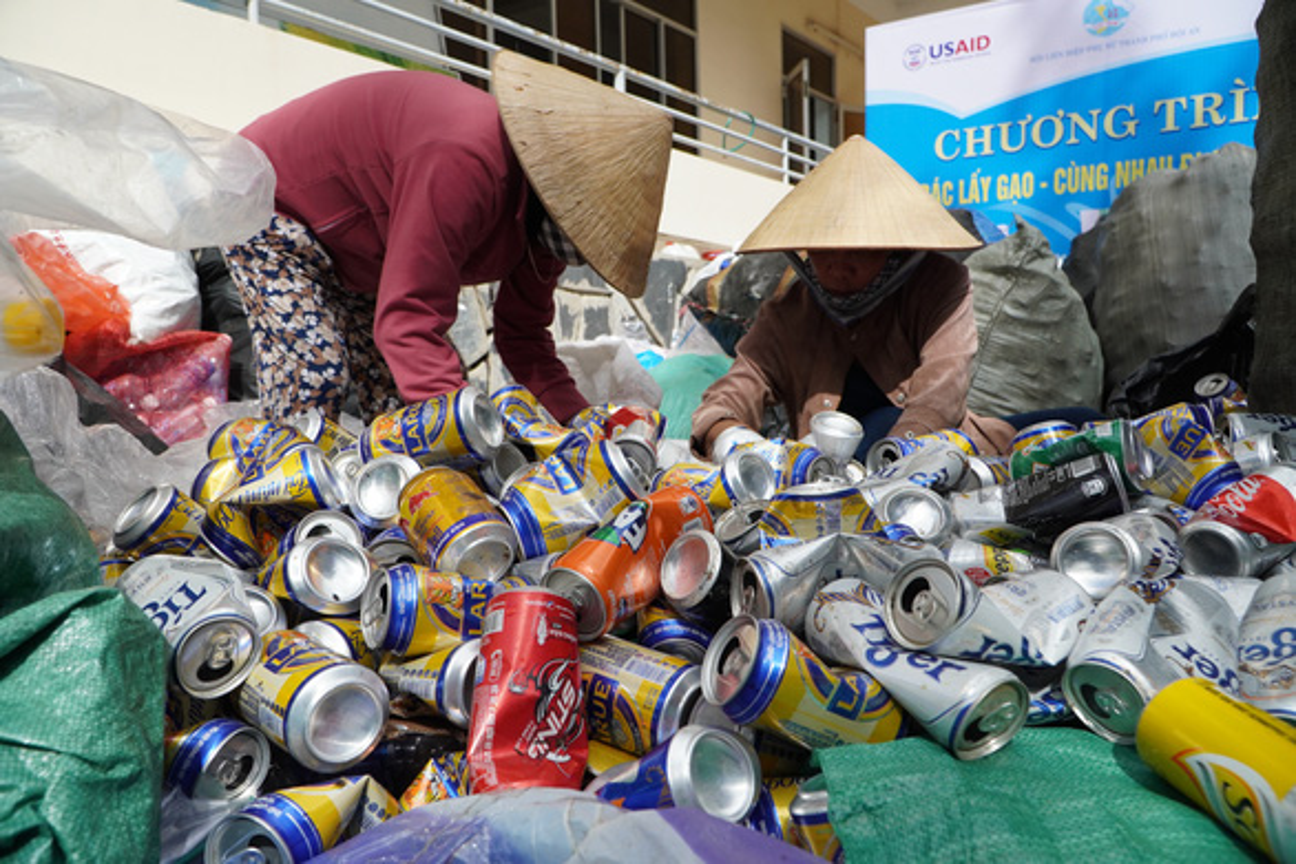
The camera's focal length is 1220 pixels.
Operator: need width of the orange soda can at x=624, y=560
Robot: 5.4 centimetres
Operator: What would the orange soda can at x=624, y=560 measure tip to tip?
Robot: 10.1 centimetres
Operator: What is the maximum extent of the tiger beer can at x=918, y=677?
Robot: 13.0 centimetres
